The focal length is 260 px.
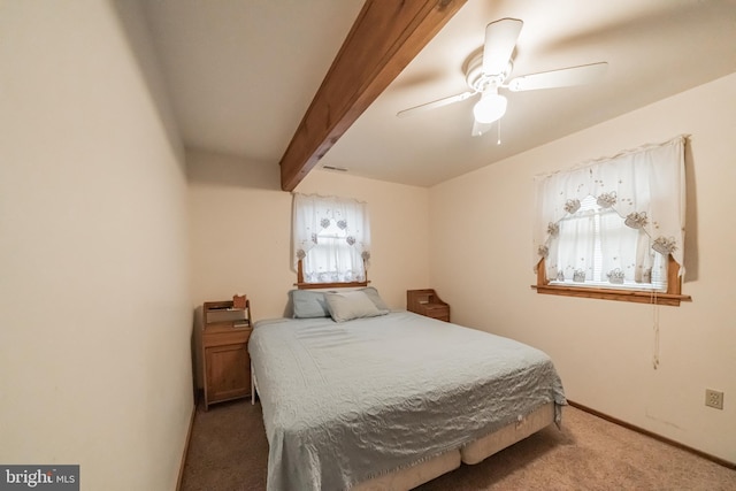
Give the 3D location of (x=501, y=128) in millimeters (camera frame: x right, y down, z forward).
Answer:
(1105, -968, 2117)

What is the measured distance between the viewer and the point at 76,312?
0.55 m

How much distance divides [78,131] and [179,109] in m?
1.59

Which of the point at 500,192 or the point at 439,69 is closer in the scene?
the point at 439,69

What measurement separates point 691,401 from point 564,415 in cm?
76

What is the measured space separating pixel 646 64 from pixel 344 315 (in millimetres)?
2801

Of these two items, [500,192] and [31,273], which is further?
[500,192]

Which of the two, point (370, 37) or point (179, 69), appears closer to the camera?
point (370, 37)

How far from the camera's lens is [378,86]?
1.15 meters

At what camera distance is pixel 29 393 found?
16.2 inches

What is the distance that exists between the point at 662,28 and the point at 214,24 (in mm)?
2085

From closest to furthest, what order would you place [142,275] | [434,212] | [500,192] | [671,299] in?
[142,275]
[671,299]
[500,192]
[434,212]

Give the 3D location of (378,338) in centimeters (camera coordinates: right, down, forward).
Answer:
(9, 76, 210)

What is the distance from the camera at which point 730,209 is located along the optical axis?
1.56 meters

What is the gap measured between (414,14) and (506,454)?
2405 millimetres

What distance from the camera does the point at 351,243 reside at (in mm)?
3211

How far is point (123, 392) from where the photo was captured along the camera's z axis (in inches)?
30.9

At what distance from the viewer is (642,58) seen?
1389 millimetres

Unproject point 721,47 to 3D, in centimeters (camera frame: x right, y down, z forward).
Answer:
(184, -103, 133)

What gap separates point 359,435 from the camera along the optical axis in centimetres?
112

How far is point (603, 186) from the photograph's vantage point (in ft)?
6.70

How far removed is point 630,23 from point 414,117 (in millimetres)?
1132

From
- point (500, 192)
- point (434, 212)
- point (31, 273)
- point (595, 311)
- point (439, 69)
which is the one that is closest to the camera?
point (31, 273)
